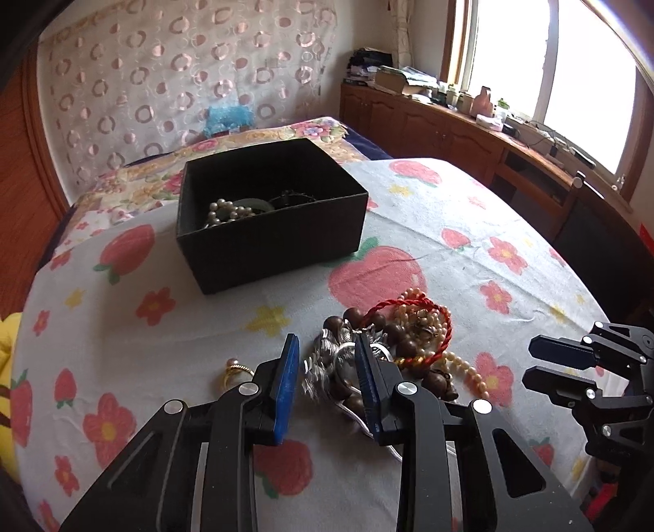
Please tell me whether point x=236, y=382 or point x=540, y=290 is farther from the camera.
point x=540, y=290
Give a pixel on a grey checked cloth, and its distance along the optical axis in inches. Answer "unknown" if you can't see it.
unknown
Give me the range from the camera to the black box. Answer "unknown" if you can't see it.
5.6 inches
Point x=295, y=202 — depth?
9.2 inches
